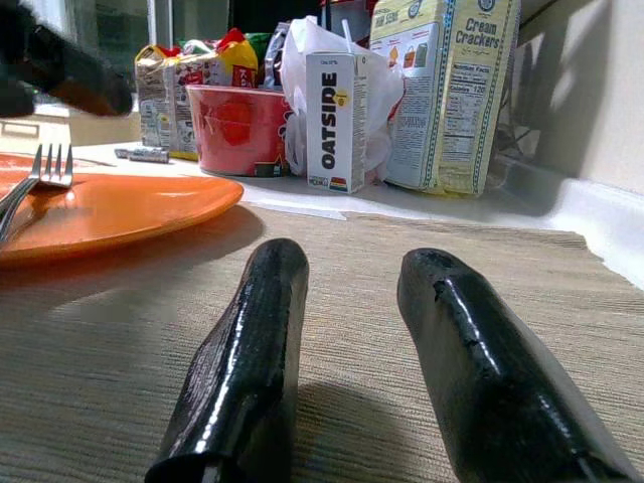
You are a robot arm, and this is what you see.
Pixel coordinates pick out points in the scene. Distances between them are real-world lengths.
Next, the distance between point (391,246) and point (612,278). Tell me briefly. About 10.7 cm apart.
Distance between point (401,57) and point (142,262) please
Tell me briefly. They're about 32.4 cm apart.
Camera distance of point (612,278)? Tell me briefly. 19.5 cm, roughly.
